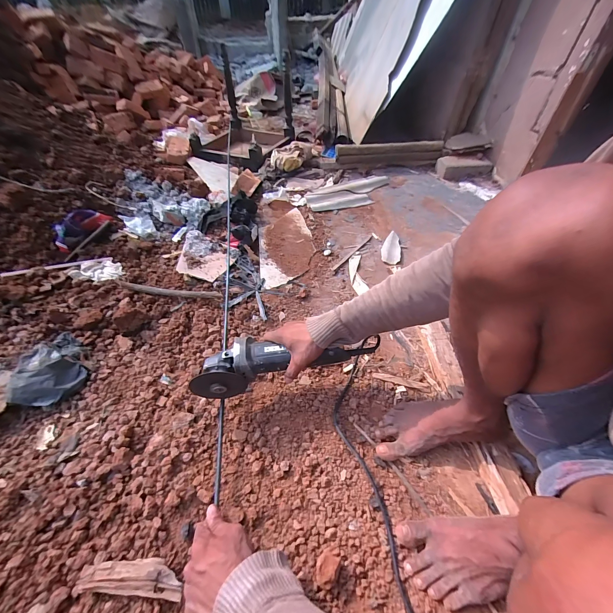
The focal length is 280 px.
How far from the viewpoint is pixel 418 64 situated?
1067mm

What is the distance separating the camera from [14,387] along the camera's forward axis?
0.53 m

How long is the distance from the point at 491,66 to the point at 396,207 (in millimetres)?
629

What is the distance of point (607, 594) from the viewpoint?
103 mm

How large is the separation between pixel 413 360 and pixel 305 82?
2.39 m

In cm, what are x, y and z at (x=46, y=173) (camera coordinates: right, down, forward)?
(-79.9, -40.8, 86.4)

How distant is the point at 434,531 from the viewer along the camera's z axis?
16.89 inches

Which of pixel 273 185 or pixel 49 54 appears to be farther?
pixel 49 54

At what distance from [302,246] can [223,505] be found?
0.71 metres

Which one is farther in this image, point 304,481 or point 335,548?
point 304,481

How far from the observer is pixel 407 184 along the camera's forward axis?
1.19 meters

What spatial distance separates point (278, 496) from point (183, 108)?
2068 mm

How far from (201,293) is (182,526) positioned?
489mm

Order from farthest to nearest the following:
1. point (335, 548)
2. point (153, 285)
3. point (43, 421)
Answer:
point (153, 285)
point (43, 421)
point (335, 548)

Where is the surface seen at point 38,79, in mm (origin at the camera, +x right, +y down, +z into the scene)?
(-1227, -1040, 1290)

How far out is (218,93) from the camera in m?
2.06

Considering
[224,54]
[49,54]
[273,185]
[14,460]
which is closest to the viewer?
[14,460]

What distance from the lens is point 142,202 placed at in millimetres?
959

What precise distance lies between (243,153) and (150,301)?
101.4cm

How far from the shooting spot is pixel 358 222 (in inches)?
40.50

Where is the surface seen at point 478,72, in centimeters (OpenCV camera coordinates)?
(65.4, -88.9, 106.9)

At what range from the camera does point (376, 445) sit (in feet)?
1.73
